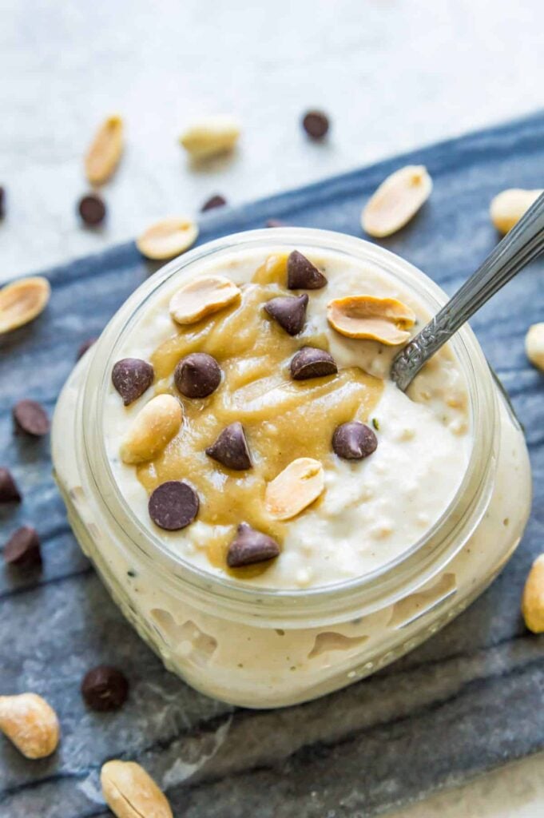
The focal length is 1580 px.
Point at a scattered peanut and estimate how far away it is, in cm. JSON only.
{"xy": [371, 318], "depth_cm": 33.0}
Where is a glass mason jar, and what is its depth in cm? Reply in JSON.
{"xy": [311, 617], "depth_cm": 31.4}
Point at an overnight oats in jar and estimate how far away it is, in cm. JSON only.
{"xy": [285, 464], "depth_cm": 31.9}
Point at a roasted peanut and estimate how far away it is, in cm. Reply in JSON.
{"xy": [152, 430], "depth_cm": 31.9}
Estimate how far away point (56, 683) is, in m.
0.353
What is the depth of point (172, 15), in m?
0.428
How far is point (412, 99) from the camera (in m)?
0.416
